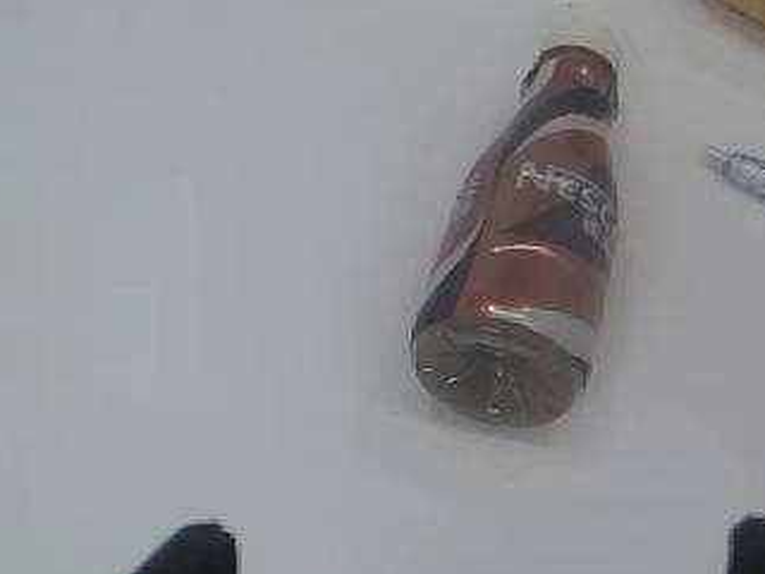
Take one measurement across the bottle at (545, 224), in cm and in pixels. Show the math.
True size: about 5.3 cm
Edges: (457, 202), (612, 241)
Size in pixels = sqrt((612 - 457)^2 + (241 - 202)^2) = 160 px
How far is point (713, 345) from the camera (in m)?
0.414
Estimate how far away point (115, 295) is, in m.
0.429
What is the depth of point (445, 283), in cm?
36.7
